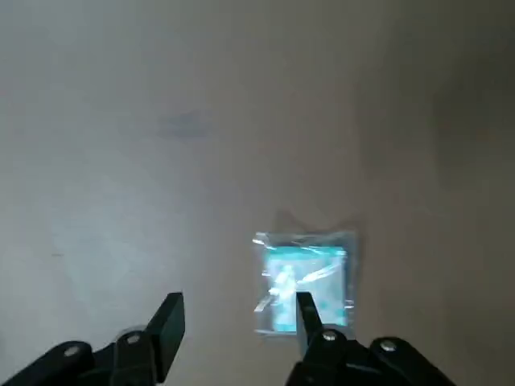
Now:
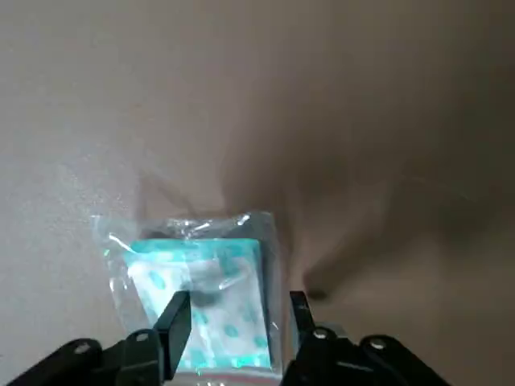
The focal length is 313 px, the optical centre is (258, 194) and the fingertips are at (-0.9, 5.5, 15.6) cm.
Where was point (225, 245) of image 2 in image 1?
[324, 250]
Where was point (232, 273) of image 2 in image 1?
[327, 267]
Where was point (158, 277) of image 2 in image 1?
[283, 268]
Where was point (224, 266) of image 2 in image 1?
[322, 263]
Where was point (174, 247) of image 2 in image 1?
[294, 251]
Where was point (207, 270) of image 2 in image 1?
[312, 265]
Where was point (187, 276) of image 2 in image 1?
[300, 268]
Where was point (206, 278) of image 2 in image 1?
[311, 270]
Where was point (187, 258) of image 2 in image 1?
[301, 257]
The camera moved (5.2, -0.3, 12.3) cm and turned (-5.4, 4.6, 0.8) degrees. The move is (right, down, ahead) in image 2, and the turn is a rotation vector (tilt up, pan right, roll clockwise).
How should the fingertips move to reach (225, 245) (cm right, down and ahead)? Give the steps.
In image 1: (324, 250)
Lens distortion: small
Corrected for the turn = (324, 250) rotated by (5.4, -4.6, -0.8) degrees = (298, 219)
Shift in x = 298 - 225 = 73 px
Pixels from centre = 298 - 258 = 40 px
Depth = (focal length * move right - pixels from centre * move ahead) / shift = (313 * 5.2 - 40 * 12.3) / 73 = (1627.6 - 492) / 73 = 1135.6 / 73 = 15.6 cm
Right of the camera = (x - centre x) * depth / focal length = (225 - 258) * 15.6 / 313 = -1.6 cm
Down from the camera = (y - centre y) * depth / focal length = (245 - 194) * 15.6 / 313 = 2.5 cm
From the fingertips = (right, down, depth) - fingertips = (-1.6, 2.5, 15.6) - (-0.9, 5.5, 15.6) = (-0.7, -3.0, 0.0) cm
If I closed now, would that point be between the fingertips? no
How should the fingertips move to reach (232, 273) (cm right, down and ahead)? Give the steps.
In image 1: (327, 267)
Lens distortion: small
Corrected for the turn = (327, 267) rotated by (5.4, -4.6, -0.8) degrees = (301, 235)
Shift in x = 301 - 232 = 69 px
Pixels from centre = 301 - 258 = 43 px
Depth = (focal length * move right - pixels from centre * move ahead) / shift = (313 * 5.2 - 43 * 12.3) / 69 = (1627.6 - 528.9) / 69 = 1098.7 / 69 = 15.9 cm
Right of the camera = (x - centre x) * depth / focal length = (232 - 258) * 15.9 / 313 = -1.3 cm
Down from the camera = (y - centre y) * depth / focal length = (273 - 194) * 15.9 / 313 = 4.0 cm
From the fingertips = (right, down, depth) - fingertips = (-1.3, 4.0, 15.9) - (-0.9, 5.5, 15.6) = (-0.4, -1.5, 0.3) cm
If I closed now, would that point be between the fingertips? maybe
